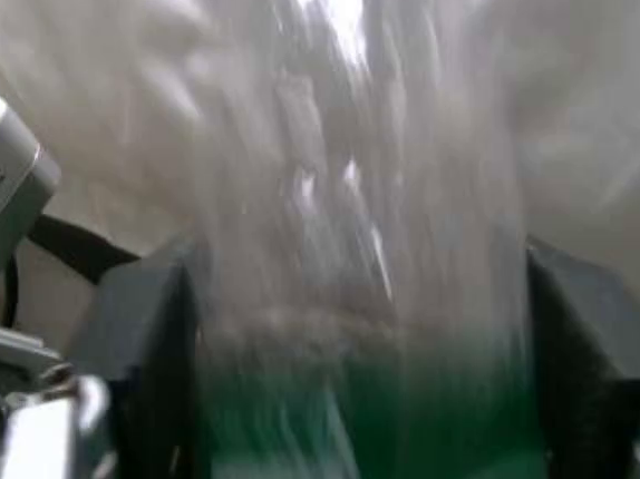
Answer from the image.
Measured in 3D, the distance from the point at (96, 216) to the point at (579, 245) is 28.2 cm.
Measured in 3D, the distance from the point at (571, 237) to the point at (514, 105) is 3.8 cm.
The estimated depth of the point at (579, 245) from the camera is 18.3 cm.
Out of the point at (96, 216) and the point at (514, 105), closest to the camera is the point at (514, 105).
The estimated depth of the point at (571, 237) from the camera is 18.4 cm.
